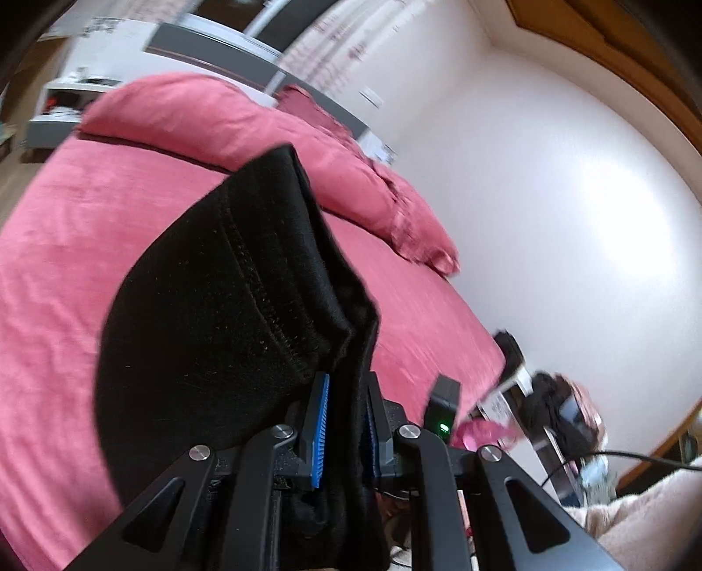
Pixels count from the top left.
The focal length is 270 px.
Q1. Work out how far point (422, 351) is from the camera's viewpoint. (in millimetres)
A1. 657

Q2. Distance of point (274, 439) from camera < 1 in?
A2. Nope

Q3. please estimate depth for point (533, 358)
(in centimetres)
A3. 165.6

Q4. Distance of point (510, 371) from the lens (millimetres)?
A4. 1516

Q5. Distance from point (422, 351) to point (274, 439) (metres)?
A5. 0.630

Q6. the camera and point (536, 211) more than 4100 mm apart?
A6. Nope

